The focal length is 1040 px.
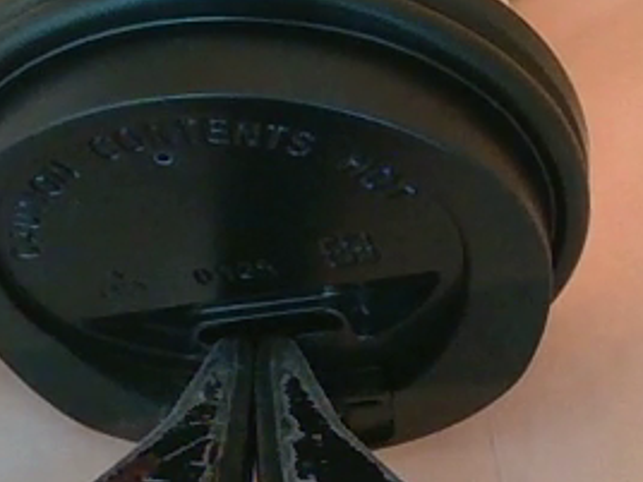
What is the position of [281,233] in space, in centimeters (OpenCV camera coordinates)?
(-0.5, -0.1, 13.5)

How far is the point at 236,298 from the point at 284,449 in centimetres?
4.6

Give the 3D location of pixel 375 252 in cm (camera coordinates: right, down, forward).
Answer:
(0.7, 0.1, 13.8)

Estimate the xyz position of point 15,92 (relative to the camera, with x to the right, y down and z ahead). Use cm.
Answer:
(-3.8, -1.9, 12.8)

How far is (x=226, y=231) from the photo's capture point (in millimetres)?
136

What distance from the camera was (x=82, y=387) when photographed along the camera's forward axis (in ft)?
0.53

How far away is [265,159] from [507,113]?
3.2 centimetres

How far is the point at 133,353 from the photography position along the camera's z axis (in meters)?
0.16

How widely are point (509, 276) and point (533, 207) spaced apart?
1.1 centimetres

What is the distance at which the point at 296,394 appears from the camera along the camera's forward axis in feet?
0.39

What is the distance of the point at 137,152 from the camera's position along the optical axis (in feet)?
0.41

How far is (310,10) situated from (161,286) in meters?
0.05

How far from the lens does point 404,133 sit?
121 millimetres

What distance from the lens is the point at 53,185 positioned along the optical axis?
128 millimetres

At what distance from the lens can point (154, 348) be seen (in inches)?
6.11

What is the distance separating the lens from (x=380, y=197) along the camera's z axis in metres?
0.13
